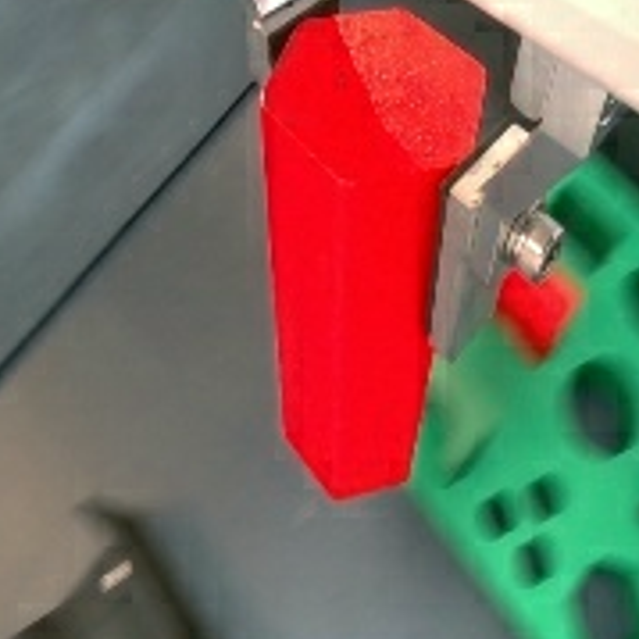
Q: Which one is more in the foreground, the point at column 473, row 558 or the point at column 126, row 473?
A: point at column 473, row 558
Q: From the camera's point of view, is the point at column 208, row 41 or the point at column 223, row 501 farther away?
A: point at column 208, row 41
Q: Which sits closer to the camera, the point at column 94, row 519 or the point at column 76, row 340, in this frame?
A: point at column 94, row 519
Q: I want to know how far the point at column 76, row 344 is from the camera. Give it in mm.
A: 509
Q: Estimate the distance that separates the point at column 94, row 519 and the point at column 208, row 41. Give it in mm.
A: 335
